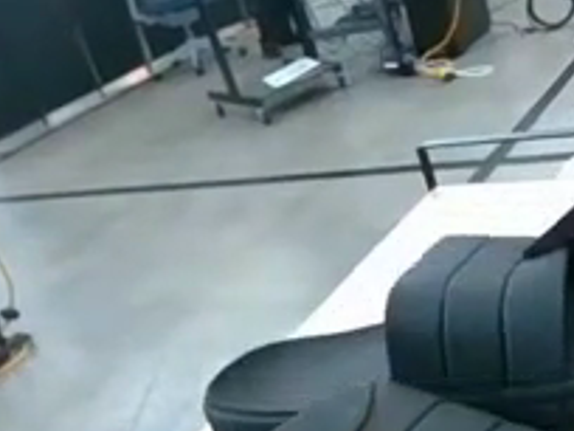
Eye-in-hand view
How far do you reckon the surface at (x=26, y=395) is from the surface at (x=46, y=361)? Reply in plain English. The Euclidean distance from the surface at (x=26, y=395) to the surface at (x=46, y=361) measures 7.4 in.
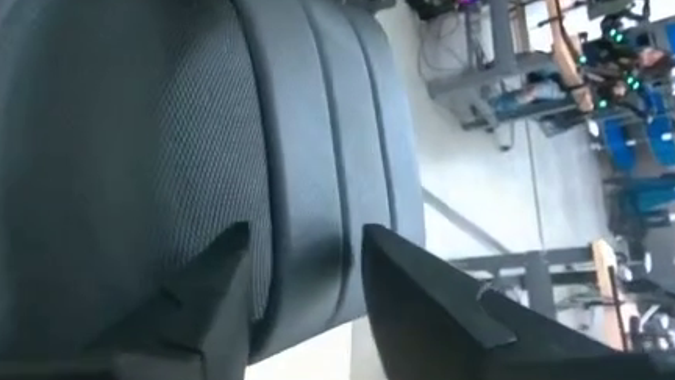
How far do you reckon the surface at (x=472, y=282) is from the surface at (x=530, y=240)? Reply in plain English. The Euclidean distance from the surface at (x=472, y=282) to the surface at (x=530, y=240) measures 184.6 in.
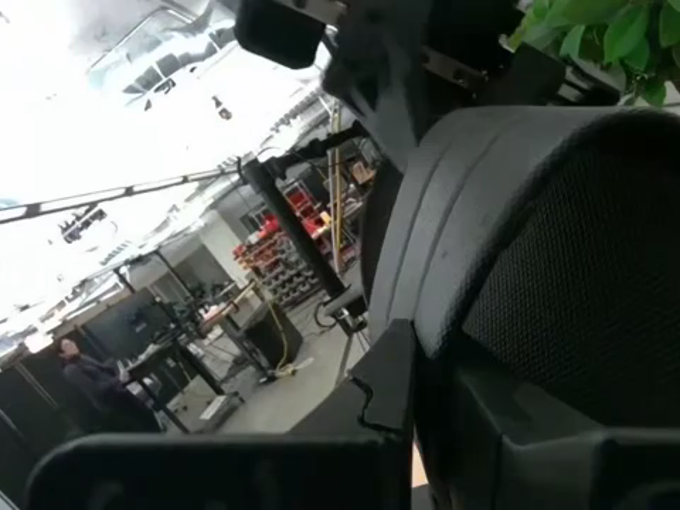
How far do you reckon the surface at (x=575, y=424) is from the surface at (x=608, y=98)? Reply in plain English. The Euclidean distance from the surface at (x=575, y=424) to the surface at (x=608, y=98) measures 9.4 in.
